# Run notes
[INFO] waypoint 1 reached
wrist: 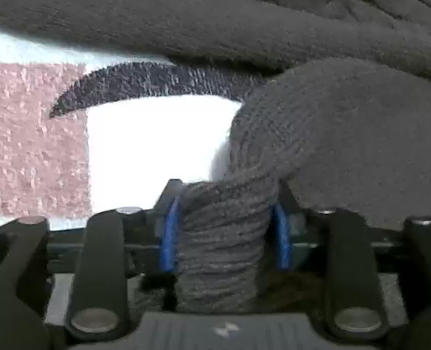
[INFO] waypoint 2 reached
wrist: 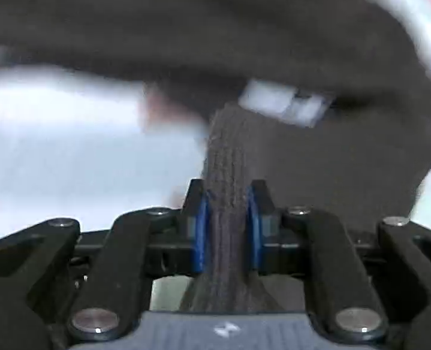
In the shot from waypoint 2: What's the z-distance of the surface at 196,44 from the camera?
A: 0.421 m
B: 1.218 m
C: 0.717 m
A
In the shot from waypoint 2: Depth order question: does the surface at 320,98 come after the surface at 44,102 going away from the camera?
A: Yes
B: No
A
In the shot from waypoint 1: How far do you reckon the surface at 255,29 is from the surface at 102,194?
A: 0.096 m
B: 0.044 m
A
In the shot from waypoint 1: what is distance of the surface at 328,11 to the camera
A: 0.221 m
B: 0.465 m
A
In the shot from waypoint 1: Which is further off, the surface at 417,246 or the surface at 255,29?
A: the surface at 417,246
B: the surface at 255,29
B
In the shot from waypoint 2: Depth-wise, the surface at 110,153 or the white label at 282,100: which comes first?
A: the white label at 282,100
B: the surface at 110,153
B
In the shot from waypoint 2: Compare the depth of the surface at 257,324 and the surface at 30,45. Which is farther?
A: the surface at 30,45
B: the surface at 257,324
A
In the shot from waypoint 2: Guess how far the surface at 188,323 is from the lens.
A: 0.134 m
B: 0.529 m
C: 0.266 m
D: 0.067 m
D
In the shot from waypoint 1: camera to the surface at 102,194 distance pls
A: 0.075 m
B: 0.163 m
B
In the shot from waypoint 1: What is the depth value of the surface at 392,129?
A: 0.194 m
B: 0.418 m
A
